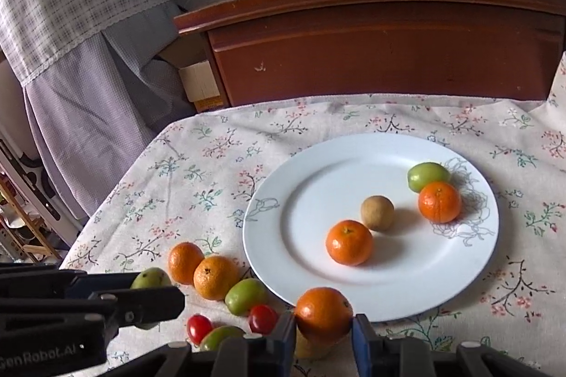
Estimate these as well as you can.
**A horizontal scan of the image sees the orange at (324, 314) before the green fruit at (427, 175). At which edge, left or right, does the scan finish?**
right

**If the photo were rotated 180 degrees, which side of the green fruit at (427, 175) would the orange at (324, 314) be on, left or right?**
right

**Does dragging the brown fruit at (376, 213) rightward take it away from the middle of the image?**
yes

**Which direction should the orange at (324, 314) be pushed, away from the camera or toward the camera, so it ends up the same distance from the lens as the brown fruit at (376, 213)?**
away from the camera

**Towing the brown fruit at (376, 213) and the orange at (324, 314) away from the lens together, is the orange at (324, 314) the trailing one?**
yes

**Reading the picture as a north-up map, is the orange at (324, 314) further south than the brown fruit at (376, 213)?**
yes

